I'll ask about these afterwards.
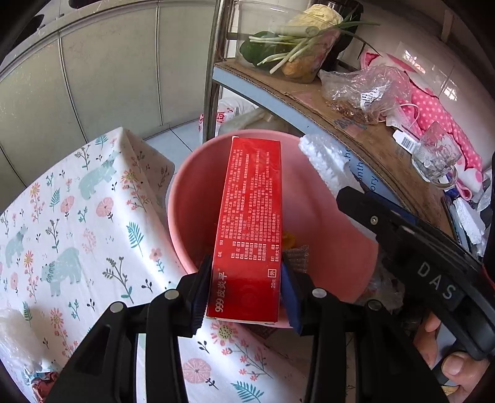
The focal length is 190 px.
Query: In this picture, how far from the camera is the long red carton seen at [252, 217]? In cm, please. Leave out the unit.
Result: 11.9
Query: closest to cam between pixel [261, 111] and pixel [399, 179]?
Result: pixel [399, 179]
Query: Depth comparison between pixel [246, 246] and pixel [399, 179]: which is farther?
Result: pixel [399, 179]
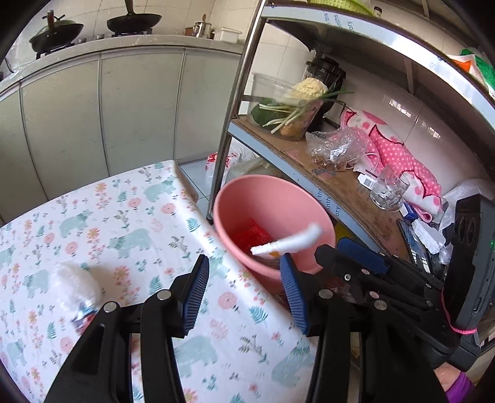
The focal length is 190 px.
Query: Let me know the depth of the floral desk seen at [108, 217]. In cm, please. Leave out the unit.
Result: 24.2
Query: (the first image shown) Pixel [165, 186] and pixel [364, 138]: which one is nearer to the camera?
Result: pixel [364, 138]
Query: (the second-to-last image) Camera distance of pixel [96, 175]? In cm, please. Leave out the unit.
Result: 16.7
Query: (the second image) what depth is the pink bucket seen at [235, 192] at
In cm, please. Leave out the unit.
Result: 36.6
